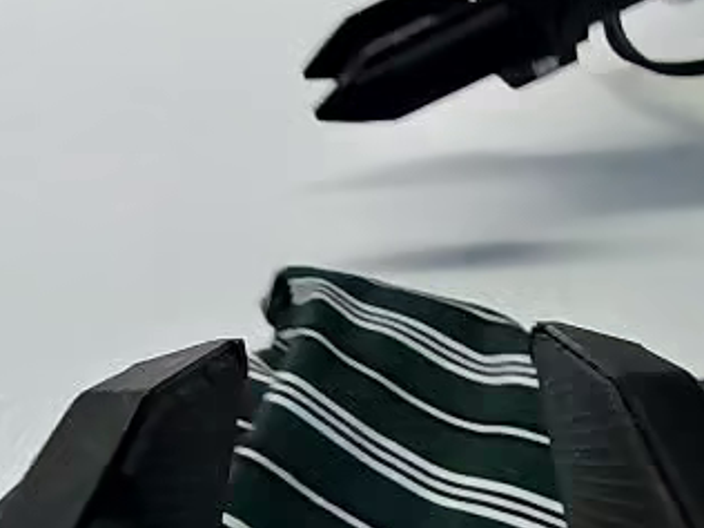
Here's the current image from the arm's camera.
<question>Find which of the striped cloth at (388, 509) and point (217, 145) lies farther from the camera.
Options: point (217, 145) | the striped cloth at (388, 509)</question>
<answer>point (217, 145)</answer>
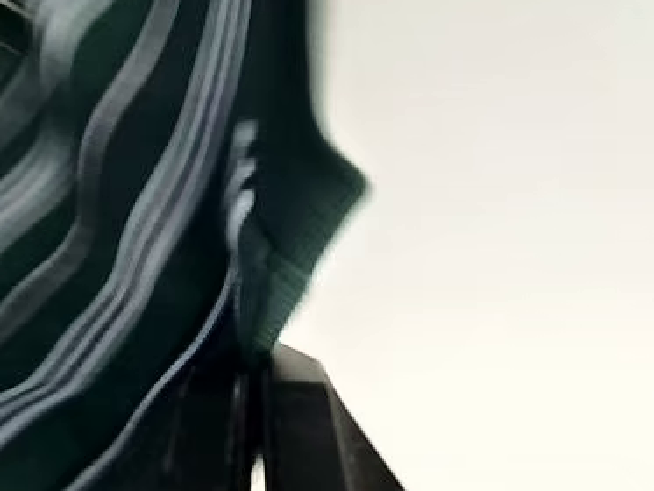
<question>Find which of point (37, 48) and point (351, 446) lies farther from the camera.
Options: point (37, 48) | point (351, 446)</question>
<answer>point (37, 48)</answer>
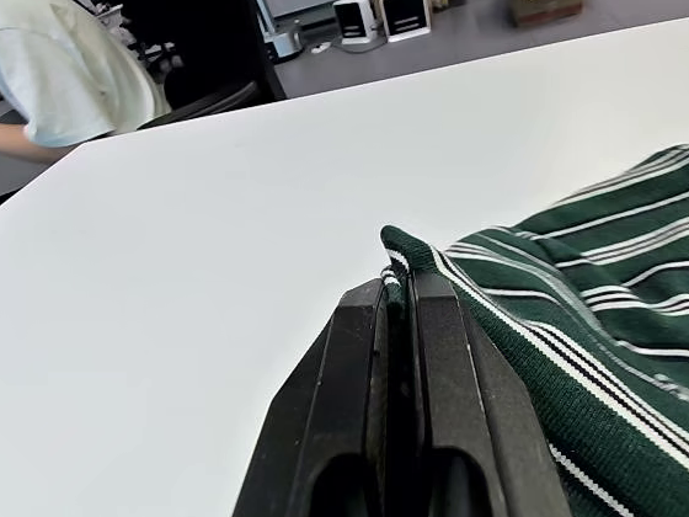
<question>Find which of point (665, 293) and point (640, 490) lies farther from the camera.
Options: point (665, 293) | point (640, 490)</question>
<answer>point (665, 293)</answer>
